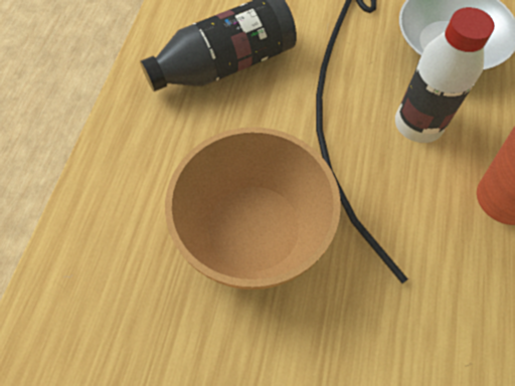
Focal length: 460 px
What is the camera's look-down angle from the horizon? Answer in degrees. approx. 64°
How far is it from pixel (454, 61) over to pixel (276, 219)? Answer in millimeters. approx. 180 mm
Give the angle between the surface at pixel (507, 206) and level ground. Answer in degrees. approx. 84°
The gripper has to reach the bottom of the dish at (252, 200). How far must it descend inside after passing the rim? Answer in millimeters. approx. 53 mm
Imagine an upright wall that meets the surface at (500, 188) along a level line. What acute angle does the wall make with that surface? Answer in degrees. approx. 6°
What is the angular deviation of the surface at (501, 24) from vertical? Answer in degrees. approx. 44°
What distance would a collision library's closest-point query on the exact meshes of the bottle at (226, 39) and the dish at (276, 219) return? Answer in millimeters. approx. 82 mm
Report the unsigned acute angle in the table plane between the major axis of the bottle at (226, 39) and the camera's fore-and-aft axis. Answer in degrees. approx. 63°
